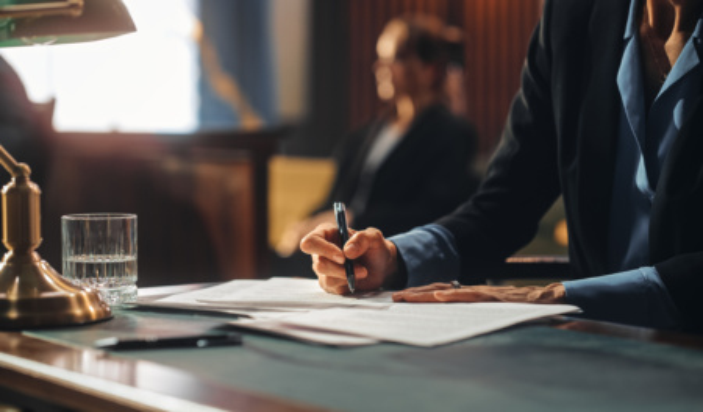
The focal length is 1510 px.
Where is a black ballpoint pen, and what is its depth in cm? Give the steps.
Location: (342, 242)
Opposite edges: (338, 203), (353, 292)
Apparent size = √((353 − 338)² + (292 − 203)²) = 90 px
True size ≈ 9.5 cm
Depth = focal length × true size / apparent size = 1510 × 9.5 / 90 = 159.4 cm
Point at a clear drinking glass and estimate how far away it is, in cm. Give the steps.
Location: (102, 253)
Opposite edges: (80, 214), (128, 301)
Apparent size = √((128 − 80)² + (301 − 214)²) = 99 px
True size ≈ 10.0 cm
Depth = focal length × true size / apparent size = 1510 × 10.0 / 99 = 152.5 cm
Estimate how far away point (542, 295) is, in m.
1.499
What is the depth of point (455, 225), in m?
1.787
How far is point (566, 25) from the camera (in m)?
1.773
